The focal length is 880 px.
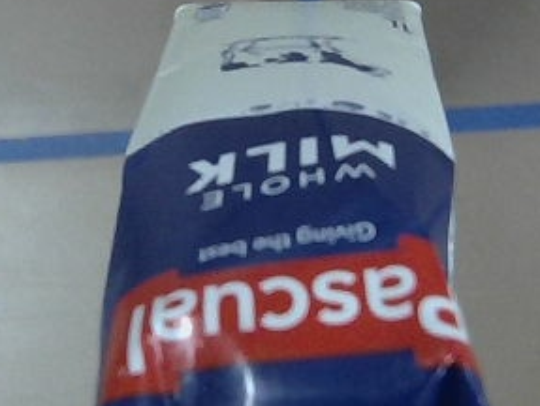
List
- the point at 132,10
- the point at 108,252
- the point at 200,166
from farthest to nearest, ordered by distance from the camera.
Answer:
the point at 108,252 > the point at 132,10 > the point at 200,166

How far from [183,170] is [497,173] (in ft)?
0.72

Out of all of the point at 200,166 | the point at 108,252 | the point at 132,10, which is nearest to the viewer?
the point at 200,166

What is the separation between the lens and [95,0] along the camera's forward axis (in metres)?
0.33

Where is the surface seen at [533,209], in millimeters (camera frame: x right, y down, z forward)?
(105, 3, 357)

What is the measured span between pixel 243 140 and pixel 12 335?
0.781 feet

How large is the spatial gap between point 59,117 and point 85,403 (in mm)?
127

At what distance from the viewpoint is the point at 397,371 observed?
124 millimetres

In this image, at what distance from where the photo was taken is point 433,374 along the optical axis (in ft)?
0.41

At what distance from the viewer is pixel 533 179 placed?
1.157ft

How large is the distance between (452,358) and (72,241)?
0.25 metres

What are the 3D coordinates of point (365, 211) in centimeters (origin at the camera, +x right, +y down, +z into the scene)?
(1.5, 0.1, 14.3)

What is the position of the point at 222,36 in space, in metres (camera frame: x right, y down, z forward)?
(-0.012, -0.041, 0.215)

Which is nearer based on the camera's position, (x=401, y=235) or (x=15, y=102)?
(x=401, y=235)

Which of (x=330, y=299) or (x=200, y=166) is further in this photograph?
(x=200, y=166)

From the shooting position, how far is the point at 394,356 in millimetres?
124

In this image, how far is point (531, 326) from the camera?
37.3 centimetres

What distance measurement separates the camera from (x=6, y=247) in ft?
1.16

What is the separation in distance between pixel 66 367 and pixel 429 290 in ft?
0.89

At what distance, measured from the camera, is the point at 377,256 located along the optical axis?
13.5 cm

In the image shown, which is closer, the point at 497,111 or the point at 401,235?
the point at 401,235

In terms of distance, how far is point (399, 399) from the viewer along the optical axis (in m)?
0.12
